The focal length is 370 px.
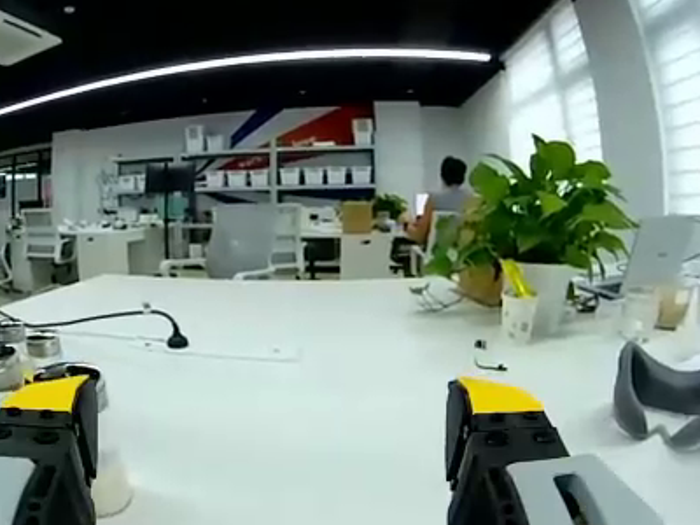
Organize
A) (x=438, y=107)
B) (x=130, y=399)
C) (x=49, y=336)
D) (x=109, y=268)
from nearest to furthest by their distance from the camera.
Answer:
(x=49, y=336) < (x=130, y=399) < (x=109, y=268) < (x=438, y=107)

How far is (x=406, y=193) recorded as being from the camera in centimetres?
516.7

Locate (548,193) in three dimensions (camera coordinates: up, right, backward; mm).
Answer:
(108, 360, -585)

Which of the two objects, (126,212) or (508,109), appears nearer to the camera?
(508,109)

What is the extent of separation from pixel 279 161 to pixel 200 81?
63.25 inches

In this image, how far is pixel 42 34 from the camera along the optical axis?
180.4 centimetres

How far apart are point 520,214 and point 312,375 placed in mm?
464

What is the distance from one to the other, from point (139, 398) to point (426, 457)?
0.34 meters

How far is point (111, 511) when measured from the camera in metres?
0.20

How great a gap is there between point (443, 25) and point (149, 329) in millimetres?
3593

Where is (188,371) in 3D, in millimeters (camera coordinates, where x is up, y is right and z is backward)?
(-167, -228, -489)

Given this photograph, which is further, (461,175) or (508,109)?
(508,109)

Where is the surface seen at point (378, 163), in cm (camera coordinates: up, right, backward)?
(138.2, 43.3, -511.2)

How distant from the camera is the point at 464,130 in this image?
5.22 meters

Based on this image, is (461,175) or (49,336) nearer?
(49,336)

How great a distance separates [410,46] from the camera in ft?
11.11

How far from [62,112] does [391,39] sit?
4582 mm

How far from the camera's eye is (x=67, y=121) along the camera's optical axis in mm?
3933

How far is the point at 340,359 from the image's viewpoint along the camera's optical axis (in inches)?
22.55

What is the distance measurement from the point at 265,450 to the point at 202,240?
17.263 feet

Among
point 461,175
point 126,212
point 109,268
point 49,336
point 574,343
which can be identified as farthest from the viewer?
point 126,212

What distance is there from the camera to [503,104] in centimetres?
383.9

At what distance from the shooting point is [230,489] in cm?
26.5
